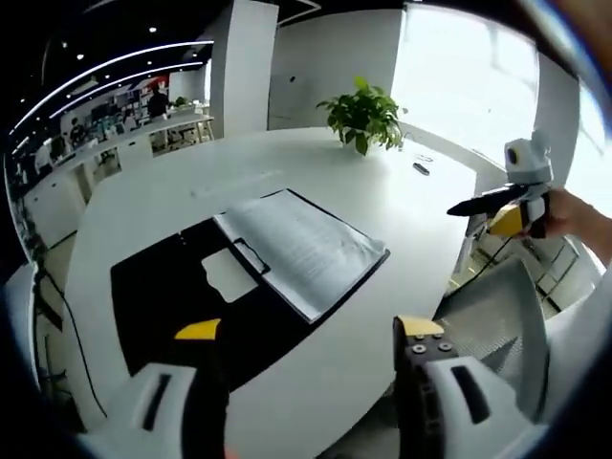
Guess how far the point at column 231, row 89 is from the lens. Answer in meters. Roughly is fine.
2.11m.

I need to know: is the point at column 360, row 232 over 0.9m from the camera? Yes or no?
No.

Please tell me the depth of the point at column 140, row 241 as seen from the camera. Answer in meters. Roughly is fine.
0.33m.

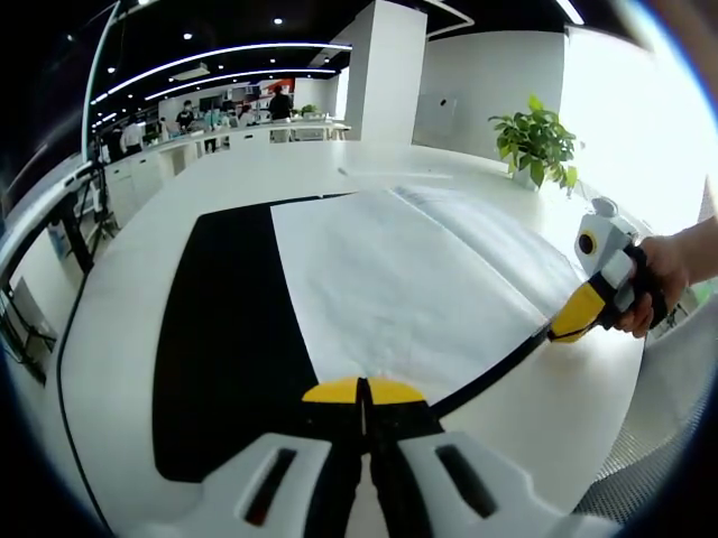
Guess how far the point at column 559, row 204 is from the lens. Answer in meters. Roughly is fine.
0.61m.

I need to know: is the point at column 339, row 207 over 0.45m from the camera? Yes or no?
No.

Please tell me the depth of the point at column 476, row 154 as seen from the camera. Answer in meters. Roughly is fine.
2.47m.

